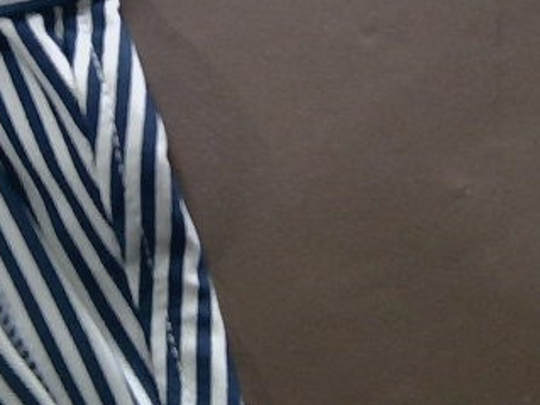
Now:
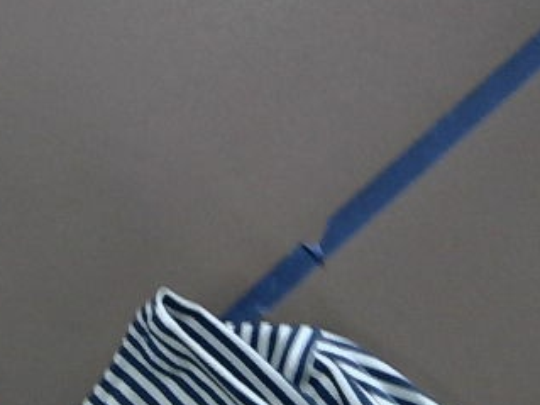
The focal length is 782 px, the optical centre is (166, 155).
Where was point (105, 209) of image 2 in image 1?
out of view
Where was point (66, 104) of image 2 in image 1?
out of view
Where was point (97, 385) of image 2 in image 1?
out of view
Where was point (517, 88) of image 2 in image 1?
out of view
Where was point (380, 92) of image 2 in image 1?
out of view
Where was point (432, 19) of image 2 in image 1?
out of view
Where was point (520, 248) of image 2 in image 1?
out of view
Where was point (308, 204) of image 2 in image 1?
out of view
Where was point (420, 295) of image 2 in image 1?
out of view
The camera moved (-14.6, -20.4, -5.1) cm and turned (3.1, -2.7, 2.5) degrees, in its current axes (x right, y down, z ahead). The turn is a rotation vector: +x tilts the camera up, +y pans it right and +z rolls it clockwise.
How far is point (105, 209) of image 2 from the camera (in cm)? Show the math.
In image 1: out of view, so can't triangulate
Estimated depth ~ 28.5 cm
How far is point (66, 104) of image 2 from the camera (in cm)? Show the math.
In image 1: out of view, so can't triangulate
Estimated depth ~ 29.6 cm
